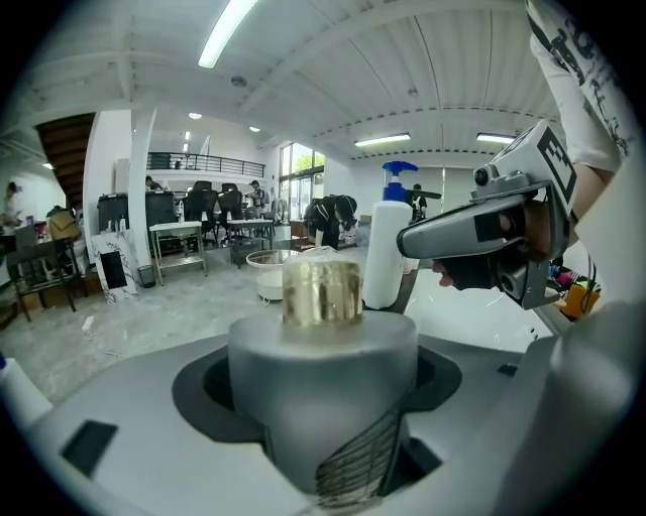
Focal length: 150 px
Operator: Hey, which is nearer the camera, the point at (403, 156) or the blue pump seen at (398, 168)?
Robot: blue pump seen at (398, 168)
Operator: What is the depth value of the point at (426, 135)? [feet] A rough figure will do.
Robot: 9
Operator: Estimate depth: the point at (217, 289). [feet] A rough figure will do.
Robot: 6
